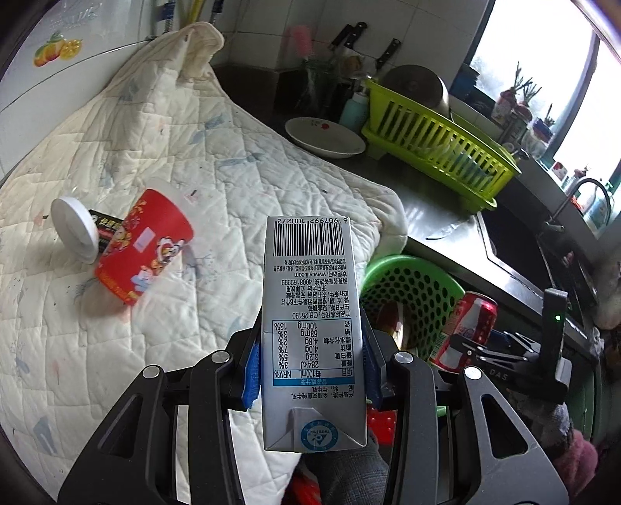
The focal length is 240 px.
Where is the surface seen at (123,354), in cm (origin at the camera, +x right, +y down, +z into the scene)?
(-18.3, 10.1, 16.2)

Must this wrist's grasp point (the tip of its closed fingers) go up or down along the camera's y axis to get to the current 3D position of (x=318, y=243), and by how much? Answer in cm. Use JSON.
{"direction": "up", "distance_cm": 3.8}

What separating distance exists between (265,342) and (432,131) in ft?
1.713

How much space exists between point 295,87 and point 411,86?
334mm

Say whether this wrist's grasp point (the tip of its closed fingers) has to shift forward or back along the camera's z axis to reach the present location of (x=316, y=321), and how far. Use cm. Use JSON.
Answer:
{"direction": "back", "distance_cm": 3.6}

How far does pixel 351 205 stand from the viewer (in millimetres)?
368

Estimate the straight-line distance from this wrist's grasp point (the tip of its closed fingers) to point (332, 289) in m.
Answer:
0.037

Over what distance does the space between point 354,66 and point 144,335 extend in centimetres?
82.4

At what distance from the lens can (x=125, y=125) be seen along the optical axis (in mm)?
257

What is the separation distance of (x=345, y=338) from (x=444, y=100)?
542mm

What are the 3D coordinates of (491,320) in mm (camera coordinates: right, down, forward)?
(228, 88, 233)

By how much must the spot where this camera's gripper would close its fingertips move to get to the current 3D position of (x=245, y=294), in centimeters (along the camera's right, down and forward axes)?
(-7.1, 1.1, 11.2)

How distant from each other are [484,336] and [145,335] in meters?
0.387

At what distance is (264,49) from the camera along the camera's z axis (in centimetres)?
46.8

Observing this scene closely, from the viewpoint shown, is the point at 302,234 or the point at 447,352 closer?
the point at 302,234

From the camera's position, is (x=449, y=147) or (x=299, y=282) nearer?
(x=299, y=282)

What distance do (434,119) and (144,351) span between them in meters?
0.601

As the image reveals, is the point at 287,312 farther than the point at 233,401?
Yes

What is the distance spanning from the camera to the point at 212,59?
1.448 feet

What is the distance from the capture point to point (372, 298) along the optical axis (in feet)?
1.509

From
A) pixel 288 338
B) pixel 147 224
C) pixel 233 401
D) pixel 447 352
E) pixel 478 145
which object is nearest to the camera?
pixel 233 401

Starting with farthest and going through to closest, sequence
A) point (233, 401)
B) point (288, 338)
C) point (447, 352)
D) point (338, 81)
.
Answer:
point (338, 81)
point (447, 352)
point (288, 338)
point (233, 401)

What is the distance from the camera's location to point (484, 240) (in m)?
0.461

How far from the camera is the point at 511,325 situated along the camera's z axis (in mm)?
422

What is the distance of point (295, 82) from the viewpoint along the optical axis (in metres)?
0.560

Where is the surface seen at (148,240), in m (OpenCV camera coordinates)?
(-0.150, -0.009, 0.182)

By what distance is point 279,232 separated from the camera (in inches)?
4.40
